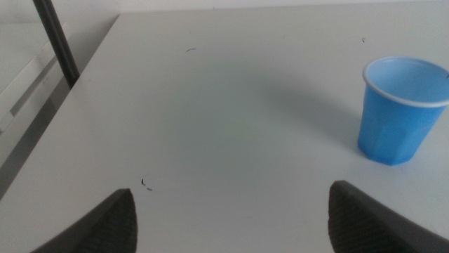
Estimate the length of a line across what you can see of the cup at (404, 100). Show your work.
Physical span ≈ 9.2 cm
Edge pixels: (400, 163), (408, 58)
Apparent span = √((408 - 400)² + (163 - 58)²) = 105 px
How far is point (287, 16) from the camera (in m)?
0.563
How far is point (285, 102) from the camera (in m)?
0.368
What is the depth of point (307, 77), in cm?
40.7
